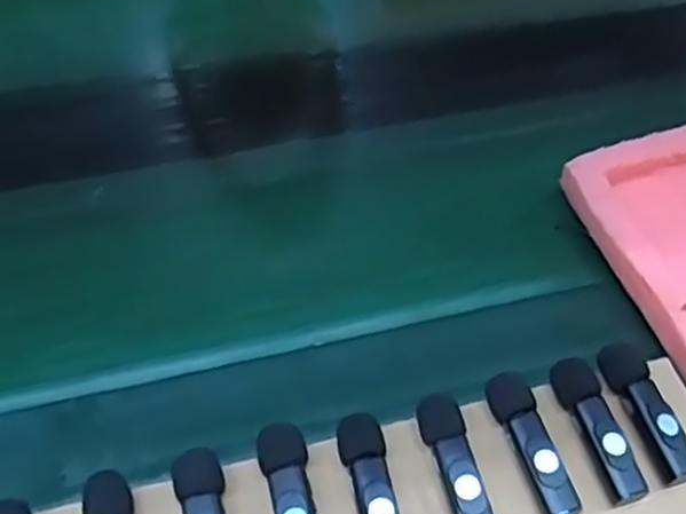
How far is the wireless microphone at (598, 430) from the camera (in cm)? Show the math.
Edge pixels: (562, 359), (633, 501)
Real span across the view ≈ 6.8 cm
Apparent span = √((633 − 562)² + (501 − 359)²) = 159 px
Focal length ≈ 830 px
Distance from the camera = focal length × real span ÷ apparent span = 830 × 6.8 ÷ 159 = 35.5 cm
